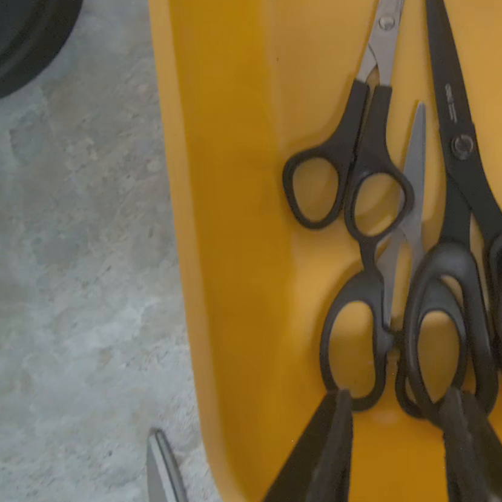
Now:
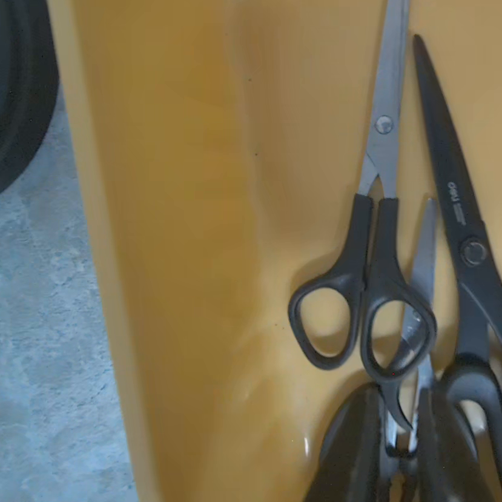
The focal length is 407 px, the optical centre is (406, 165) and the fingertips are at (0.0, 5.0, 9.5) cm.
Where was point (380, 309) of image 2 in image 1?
[366, 180]
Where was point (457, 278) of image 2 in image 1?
[446, 176]
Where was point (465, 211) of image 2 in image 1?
[458, 111]
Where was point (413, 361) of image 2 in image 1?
[394, 226]
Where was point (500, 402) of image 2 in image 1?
[479, 281]
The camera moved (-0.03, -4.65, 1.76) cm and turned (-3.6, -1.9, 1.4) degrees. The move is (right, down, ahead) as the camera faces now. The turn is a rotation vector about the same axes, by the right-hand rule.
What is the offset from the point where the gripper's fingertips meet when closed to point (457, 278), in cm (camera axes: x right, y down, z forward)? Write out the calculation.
In image 1: (446, 176)
Lens distortion: small
Corrected for the turn = (446, 176) rotated by (3.6, 1.9, -1.4) degrees = (460, 149)
Disparity in y = 149 - 278 = -129 px
Pixels from centre = 149 - 165 = -16 px
Depth = (focal length · move down - pixels from centre · move ahead) / disparity = (407 · (-4.65) - (-16) · 1.76) / (-129) = (-1892.55 - (-28.16)) / (-129) = -1864.39 / (-129) = 14.5 cm
Right of the camera ≈ 1.8 cm
Down from the camera ≈ 3.8 cm
Offset = (right, down, depth) - fingertips = (1.8, 3.8, 14.5) - (0.0, 5.0, 9.5) = (1.8, -1.2, 5.0) cm
Between the fingers? no
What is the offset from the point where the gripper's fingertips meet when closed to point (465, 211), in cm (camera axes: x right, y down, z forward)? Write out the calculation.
In image 1: (458, 111)
Lens distortion: small
Corrected for the turn = (458, 111) rotated by (3.6, 1.9, -1.4) degrees = (471, 83)
Disparity in y = 83 - 211 = -128 px
Pixels from centre = 83 - 165 = -82 px
Depth = (focal length · move down - pixels from centre · move ahead) / disparity = (407 · (-4.65) - (-82) · 1.76) / (-128) = (-1892.55 - (-144.32)) / (-128) = -1748.23 / (-128) = 13.7 cm
Right of the camera = (x - centre x) · depth / focal length = (465 - 406) · 13.7 / 407 = 2.0 cm
Down from the camera = (y - centre y) · depth / focal length = (211 - 165) · 13.7 / 407 = 1.5 cm
Offset = (right, down, depth) - fingertips = (2.0, 1.5, 13.7) - (0.0, 5.0, 9.5) = (2.0, -3.5, 4.2) cm
Between the fingers? no
